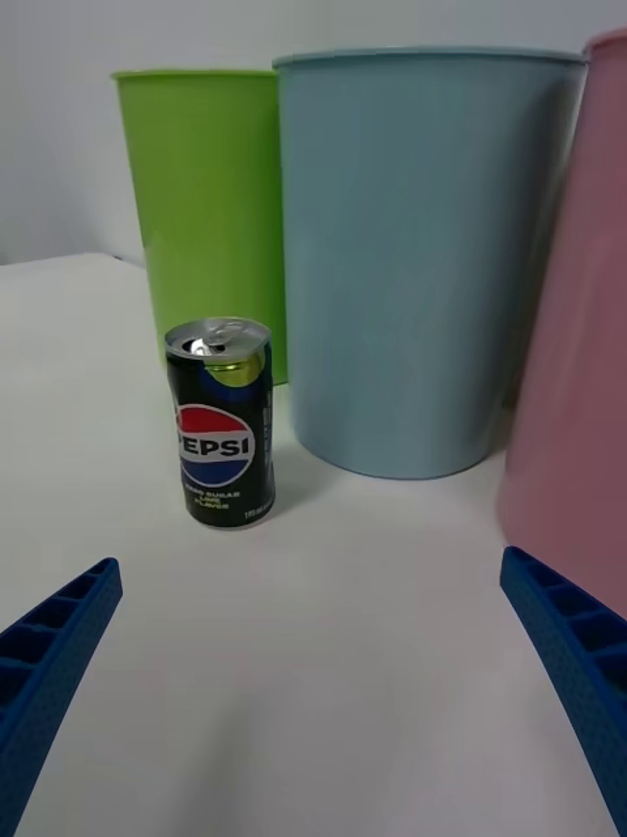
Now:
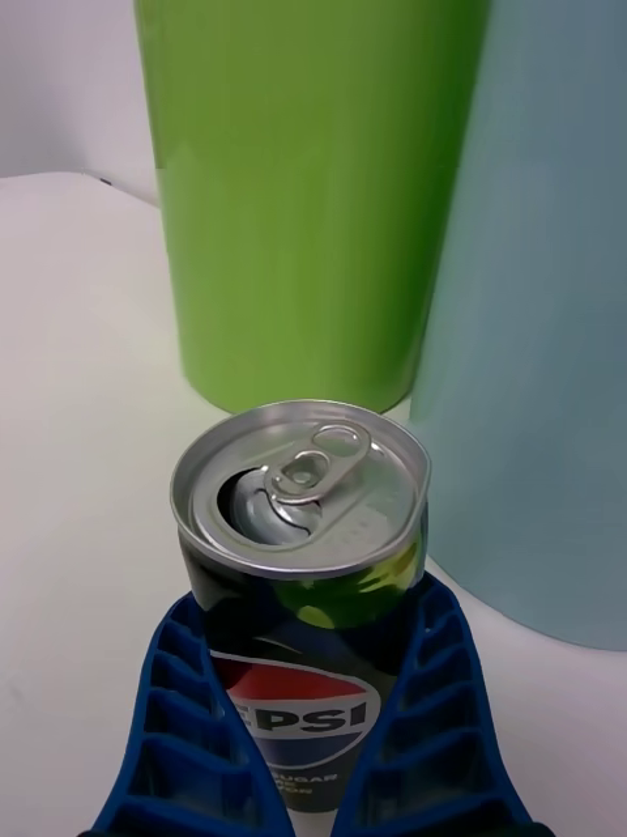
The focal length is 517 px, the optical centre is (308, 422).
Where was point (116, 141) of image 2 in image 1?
[126, 228]
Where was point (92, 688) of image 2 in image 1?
[93, 494]
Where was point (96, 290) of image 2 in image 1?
[107, 324]
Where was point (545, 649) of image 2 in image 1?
[356, 479]
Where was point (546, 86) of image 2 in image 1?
[289, 178]
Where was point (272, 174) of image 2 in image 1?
[199, 229]
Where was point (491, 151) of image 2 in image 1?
[284, 206]
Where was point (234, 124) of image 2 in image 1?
[177, 204]
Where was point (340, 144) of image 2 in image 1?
[233, 211]
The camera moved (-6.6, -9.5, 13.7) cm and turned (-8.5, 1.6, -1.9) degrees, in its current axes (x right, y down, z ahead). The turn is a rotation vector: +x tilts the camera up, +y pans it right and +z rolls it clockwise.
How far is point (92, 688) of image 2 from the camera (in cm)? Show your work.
Same point in image 1: (93, 494)
Lens distortion: small
Without the rotation = (93, 494) rotated by (8.5, -1.6, 1.9) degrees = (77, 410)
Shift in y = 410 - 688 = -278 px
Pixels from centre = 410 - 422 = -12 px
Depth = (focal length · move down - pixels from centre · move ahead) / shift = (517 · (-9.5) - (-12) · 13.7) / (-278) = (-4911.5 - (-164.4)) / (-278) = -4747.1 / (-278) = 17.1 cm
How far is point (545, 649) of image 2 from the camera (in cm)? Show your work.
Same point in image 1: (356, 479)
Lens distortion: small
Without the rotation = (356, 479) rotated by (8.5, -1.6, 1.9) degrees = (341, 403)
Shift in y = 403 - 649 = -246 px
Pixels from centre = 403 - 422 = -19 px
Depth = (focal length · move down - pixels from centre · move ahead) / shift = (517 · (-9.5) - (-19) · 13.7) / (-246) = (-4911.5 - (-260.3)) / (-246) = -4651.2 / (-246) = 18.9 cm
